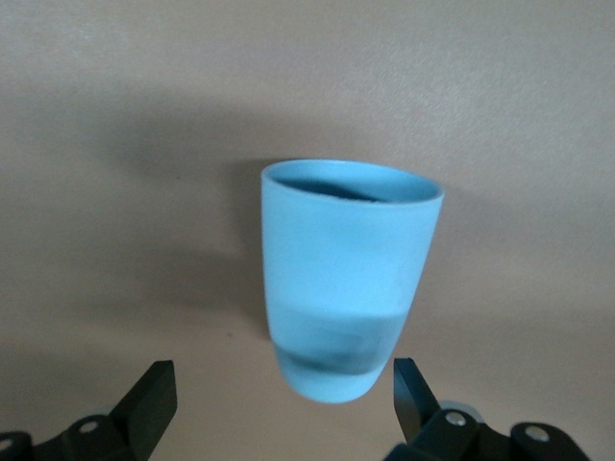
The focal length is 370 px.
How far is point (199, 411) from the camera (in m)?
0.245
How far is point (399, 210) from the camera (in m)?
0.146
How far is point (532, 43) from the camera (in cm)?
17.4
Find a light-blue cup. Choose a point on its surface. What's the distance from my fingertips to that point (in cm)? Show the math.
Where the fingertips would meet: at (285, 367), depth ≈ 16.4 cm
Light-blue cup: at (349, 226), depth ≈ 14.4 cm
Ahead = object depth − fingertip depth = 14.4 − 16.4 = -2.0 cm
Right of the fingertips ≈ 2.6 cm
Down from the fingertips ≈ -6.2 cm
Straight-line distance = √(ahead² + right² + down²) = √((-2.0)² + 2.6² + (-6.2)²) = 7.0 cm
